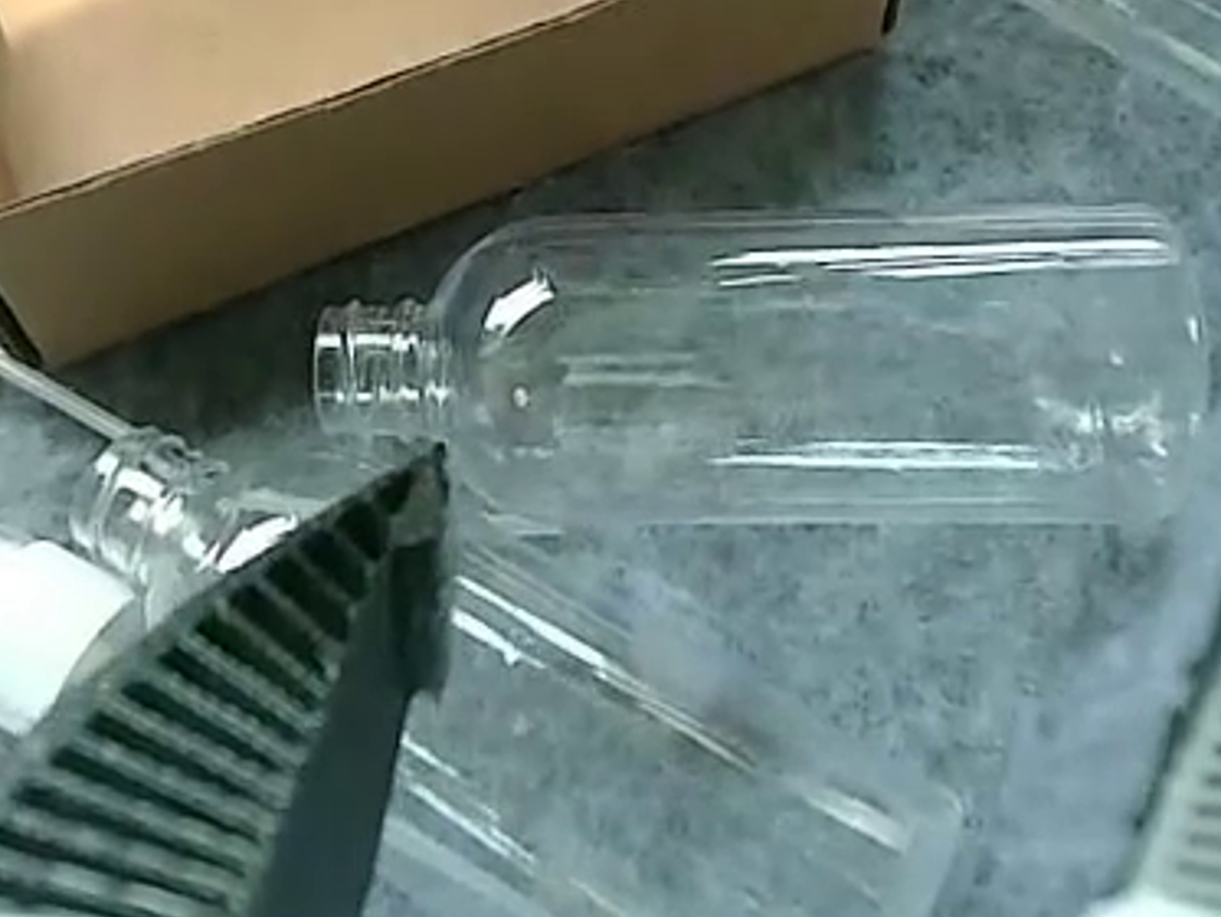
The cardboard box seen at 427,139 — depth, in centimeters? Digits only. 21.5
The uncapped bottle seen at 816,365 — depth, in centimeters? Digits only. 22.0
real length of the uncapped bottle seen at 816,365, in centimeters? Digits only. 13.1
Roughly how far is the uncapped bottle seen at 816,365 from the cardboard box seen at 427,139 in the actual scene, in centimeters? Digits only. 6.7
